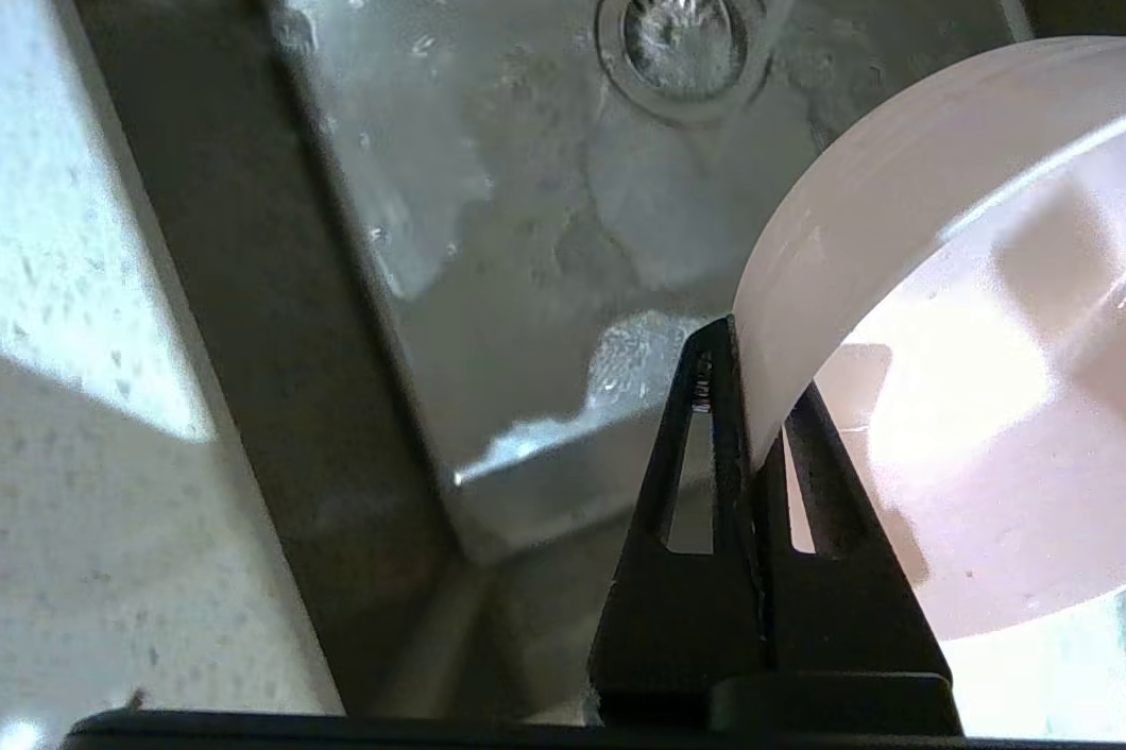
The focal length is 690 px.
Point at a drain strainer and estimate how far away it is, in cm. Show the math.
Pixel: (671, 26)
Edge pixels: (600, 54), (747, 54)
Size in the image = 747 - 600 = 147 px
Actual size ≈ 9.8 cm
Distance from the camera = focal length * actual size / size in the image = 690 * 9.8 / 147 = 46.0 cm
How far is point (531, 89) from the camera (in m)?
0.433
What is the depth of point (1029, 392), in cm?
18.6
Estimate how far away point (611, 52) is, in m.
0.444
